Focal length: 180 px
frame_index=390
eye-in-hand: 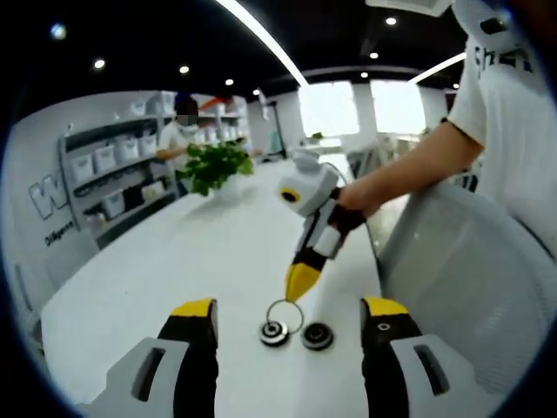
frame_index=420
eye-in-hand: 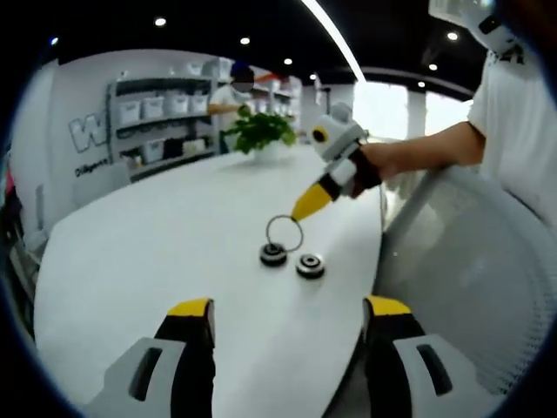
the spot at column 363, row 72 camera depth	142 inches
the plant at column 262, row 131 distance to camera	32 inches
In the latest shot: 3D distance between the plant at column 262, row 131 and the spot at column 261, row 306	32 inches
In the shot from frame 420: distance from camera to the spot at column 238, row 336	7 inches
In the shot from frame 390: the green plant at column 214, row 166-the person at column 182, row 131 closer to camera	the green plant
